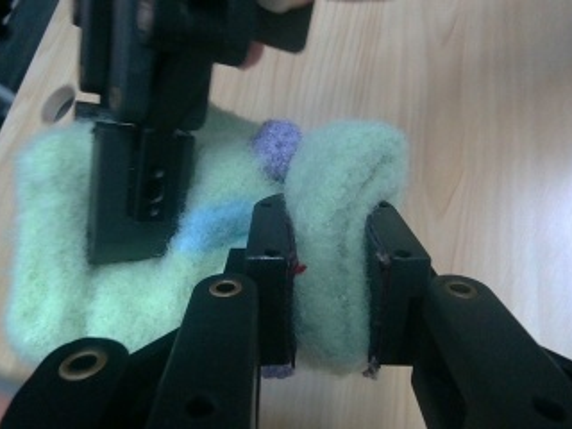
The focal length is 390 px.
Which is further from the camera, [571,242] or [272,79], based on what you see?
[272,79]

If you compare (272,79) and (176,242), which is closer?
(176,242)

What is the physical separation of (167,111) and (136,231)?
1.36 inches

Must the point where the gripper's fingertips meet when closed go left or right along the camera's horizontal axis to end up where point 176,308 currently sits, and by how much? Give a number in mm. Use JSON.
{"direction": "left", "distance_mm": 40}

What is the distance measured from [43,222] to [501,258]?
20.6cm

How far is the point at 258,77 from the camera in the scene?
0.318m

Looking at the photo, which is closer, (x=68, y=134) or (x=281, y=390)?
(x=68, y=134)

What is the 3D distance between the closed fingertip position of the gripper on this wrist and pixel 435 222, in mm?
135

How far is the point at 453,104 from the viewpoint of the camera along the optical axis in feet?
0.808

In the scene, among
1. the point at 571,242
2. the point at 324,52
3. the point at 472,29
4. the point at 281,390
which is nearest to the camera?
the point at 571,242

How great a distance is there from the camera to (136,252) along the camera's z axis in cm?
10.9

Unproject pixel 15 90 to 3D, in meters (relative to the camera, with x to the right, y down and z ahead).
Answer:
(-1.180, -0.542, 1.673)

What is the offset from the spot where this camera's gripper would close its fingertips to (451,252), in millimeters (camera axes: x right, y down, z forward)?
(82, 14, 101)

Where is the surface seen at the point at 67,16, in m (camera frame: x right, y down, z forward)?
(-0.275, -0.249, 0.483)

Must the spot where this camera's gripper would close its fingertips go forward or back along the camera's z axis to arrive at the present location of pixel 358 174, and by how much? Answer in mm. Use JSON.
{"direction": "back", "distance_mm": 25}

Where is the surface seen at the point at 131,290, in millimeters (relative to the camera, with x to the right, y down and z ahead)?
(-44, 22, 111)

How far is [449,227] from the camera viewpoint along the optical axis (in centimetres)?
22.0

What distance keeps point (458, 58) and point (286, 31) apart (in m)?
0.196

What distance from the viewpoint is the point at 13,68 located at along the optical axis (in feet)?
5.738

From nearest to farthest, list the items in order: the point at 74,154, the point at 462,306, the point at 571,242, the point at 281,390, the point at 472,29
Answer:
the point at 462,306 → the point at 74,154 → the point at 571,242 → the point at 281,390 → the point at 472,29

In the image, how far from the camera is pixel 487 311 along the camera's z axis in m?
0.064

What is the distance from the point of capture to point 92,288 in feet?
0.354

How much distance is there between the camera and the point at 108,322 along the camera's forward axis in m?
0.107

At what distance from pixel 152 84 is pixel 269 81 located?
0.242m

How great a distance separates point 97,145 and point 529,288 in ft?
0.671

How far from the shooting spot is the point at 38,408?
4.7cm
